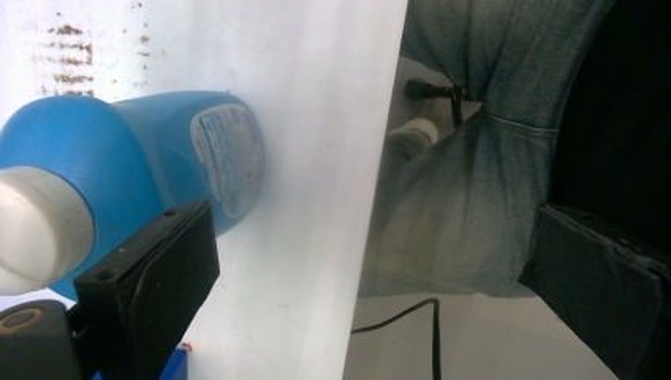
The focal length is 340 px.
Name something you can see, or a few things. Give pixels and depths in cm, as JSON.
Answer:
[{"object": "white cap", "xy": [37, 228], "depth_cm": 8.3}, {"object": "blue bottle", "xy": [182, 151], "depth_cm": 12.5}]

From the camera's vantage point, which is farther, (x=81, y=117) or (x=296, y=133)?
(x=296, y=133)

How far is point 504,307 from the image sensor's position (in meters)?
0.993

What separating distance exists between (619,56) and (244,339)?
399 millimetres

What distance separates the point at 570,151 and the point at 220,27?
327mm

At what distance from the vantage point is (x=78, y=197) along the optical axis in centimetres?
9.4

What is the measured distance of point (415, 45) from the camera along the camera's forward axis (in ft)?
1.239

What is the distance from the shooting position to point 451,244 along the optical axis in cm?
39.7

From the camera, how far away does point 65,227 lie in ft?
0.288

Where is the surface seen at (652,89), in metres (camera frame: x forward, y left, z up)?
(0.252, -0.233, 0.074)

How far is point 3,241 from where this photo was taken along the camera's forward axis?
0.080m

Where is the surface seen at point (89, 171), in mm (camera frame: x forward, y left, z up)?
(98, 71, 5)

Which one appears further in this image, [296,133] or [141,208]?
[296,133]

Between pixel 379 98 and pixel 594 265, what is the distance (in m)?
0.201

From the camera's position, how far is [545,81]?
0.334 meters

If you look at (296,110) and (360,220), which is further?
(360,220)

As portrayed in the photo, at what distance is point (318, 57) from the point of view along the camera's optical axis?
24.8 cm

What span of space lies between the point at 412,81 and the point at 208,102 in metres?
0.668
